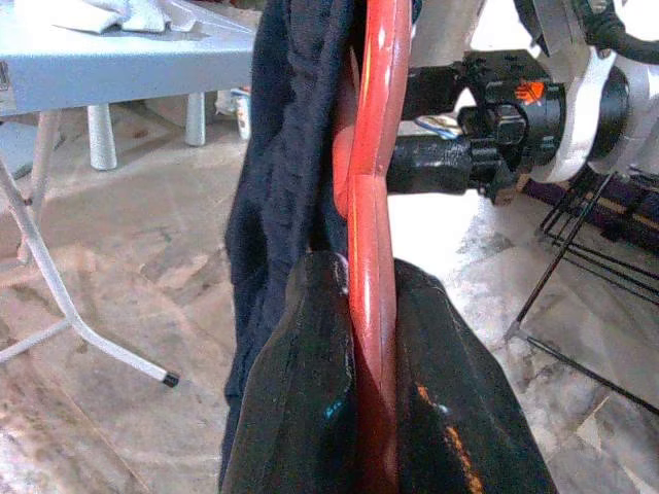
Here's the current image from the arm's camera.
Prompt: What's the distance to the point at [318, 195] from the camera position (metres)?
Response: Depth: 0.120 metres.

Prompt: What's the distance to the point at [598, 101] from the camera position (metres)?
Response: Depth: 0.174 metres.

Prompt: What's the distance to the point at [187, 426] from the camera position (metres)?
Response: Depth: 0.823 metres.

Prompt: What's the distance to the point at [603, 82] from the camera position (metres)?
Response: Depth: 0.171 metres.

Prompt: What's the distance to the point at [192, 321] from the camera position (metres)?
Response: Depth: 1.020 metres.

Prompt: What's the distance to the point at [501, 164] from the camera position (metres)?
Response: Depth: 0.177 metres.

